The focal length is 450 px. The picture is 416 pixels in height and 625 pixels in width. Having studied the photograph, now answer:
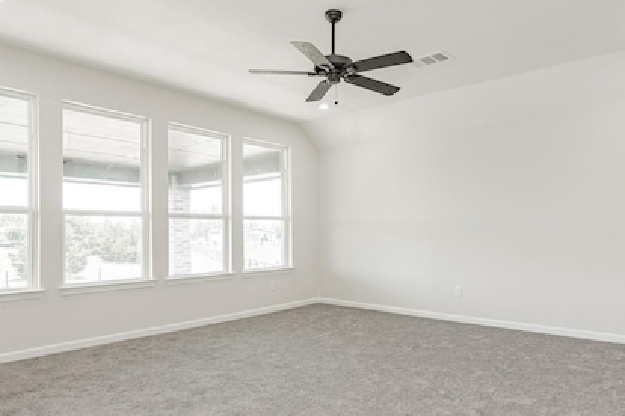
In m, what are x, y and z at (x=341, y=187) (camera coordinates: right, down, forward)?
(0.49, -0.31, 7.23)

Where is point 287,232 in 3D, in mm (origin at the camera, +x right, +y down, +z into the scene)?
(-377, 406, 7079)

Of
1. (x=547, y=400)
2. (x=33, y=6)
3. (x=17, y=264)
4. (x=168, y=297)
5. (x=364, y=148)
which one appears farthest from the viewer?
(x=364, y=148)

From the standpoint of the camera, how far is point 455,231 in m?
5.90

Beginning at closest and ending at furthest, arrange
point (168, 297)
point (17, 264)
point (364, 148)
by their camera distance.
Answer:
point (17, 264) < point (168, 297) < point (364, 148)

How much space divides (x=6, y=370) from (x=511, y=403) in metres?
4.13

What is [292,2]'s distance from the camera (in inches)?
136

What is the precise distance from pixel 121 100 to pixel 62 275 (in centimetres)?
199

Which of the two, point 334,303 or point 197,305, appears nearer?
point 197,305

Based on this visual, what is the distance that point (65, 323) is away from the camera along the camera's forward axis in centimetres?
460

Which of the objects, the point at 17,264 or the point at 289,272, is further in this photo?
the point at 289,272

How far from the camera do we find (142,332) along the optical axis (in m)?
5.14

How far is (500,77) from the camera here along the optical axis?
4.94 metres

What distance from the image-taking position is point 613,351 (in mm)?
4172

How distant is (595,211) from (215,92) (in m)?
4.61

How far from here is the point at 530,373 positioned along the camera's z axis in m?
3.61

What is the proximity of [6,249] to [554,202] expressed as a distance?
5.75 meters

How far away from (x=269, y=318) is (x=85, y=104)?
3369mm

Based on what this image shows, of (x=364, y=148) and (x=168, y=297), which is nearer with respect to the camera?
(x=168, y=297)

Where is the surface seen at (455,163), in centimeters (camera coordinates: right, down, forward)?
(191, -58, 595)

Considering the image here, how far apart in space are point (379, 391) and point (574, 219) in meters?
3.20

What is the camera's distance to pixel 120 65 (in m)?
4.85

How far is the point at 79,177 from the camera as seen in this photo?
16.1 feet
